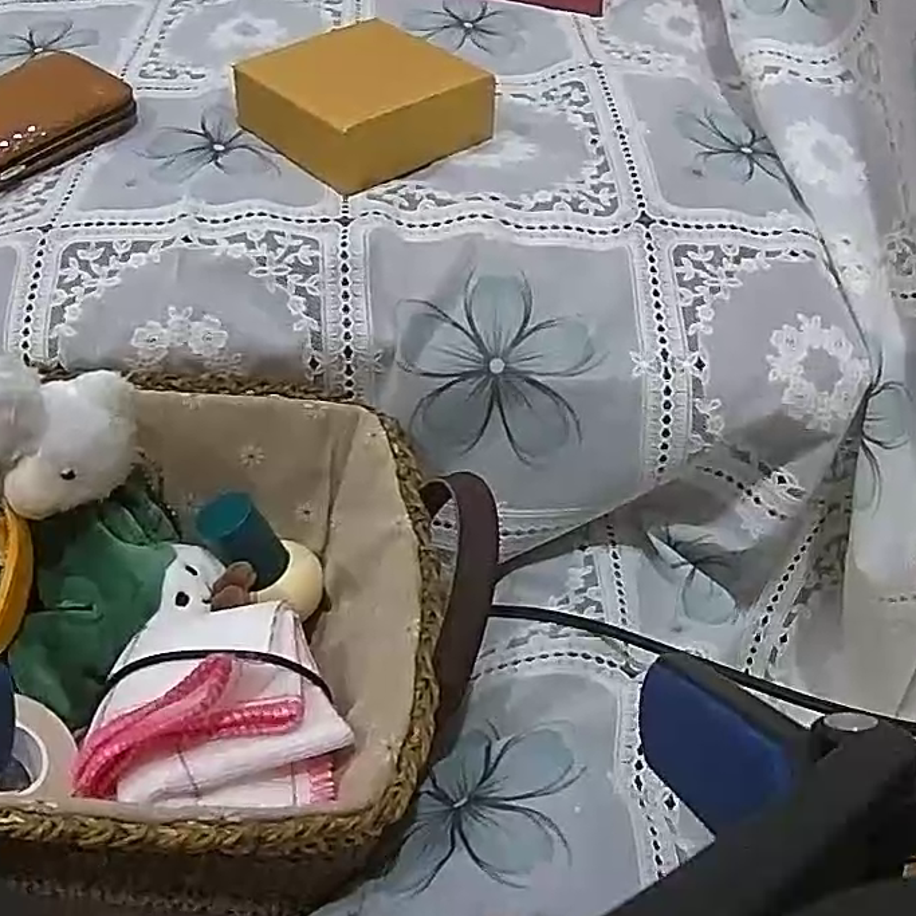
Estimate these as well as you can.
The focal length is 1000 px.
Width across the yellow block, please. Roughly is fine. About 4 inches
Which would the camera see as farther away: the tape roll at <44, 767> or the yellow block? The yellow block
